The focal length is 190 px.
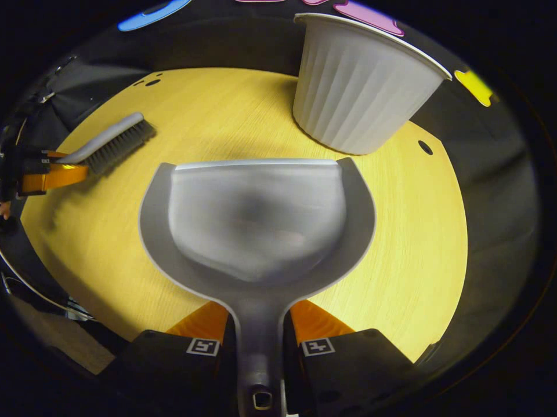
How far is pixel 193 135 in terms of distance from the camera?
26.3 centimetres

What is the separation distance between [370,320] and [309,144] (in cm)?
30.8

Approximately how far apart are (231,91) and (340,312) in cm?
50.2

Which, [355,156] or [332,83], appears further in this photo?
[355,156]

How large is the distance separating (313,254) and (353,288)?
91 millimetres

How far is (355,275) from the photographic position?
201 mm

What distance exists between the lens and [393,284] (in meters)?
0.199

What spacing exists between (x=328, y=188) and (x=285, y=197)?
1.82 inches

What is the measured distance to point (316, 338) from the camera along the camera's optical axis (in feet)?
0.242

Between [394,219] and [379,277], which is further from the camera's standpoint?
[394,219]

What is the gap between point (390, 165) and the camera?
289mm

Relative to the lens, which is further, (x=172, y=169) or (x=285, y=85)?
(x=285, y=85)

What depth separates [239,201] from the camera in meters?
0.174

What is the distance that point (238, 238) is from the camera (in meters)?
0.165

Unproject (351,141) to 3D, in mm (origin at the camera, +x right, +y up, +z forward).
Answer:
(113, 116, 250)

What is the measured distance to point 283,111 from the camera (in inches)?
12.43

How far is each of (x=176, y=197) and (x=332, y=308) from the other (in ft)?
0.735

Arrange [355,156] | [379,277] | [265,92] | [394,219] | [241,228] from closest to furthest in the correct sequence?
1. [241,228]
2. [379,277]
3. [394,219]
4. [355,156]
5. [265,92]

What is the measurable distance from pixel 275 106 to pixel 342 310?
40.1 centimetres

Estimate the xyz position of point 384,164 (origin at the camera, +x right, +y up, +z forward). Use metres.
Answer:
(0.193, 0.089, 0.287)

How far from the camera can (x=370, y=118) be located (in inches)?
7.75

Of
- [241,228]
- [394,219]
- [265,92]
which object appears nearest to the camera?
[241,228]

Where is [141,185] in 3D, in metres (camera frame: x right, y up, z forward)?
(-0.196, 0.041, 0.213)
